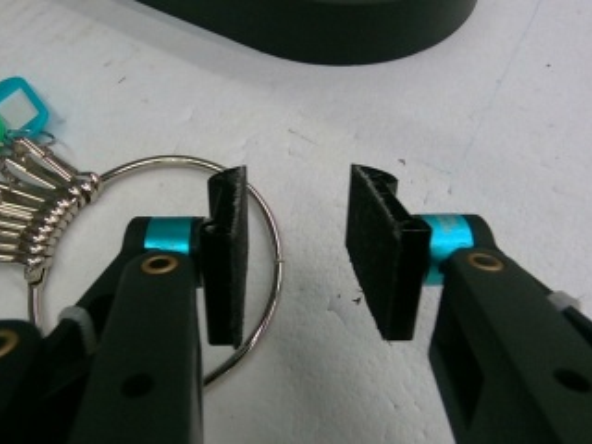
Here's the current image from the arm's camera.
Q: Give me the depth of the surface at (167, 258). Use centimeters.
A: 7 cm.
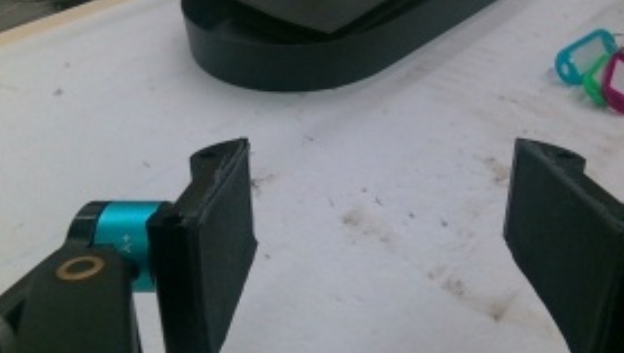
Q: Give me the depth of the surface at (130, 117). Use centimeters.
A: 28 cm.
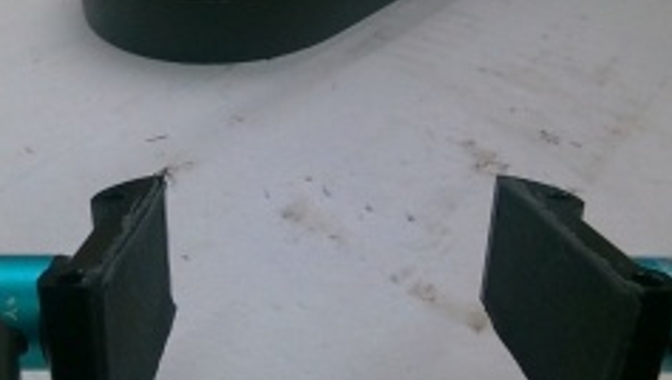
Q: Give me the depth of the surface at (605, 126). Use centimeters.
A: 25 cm.
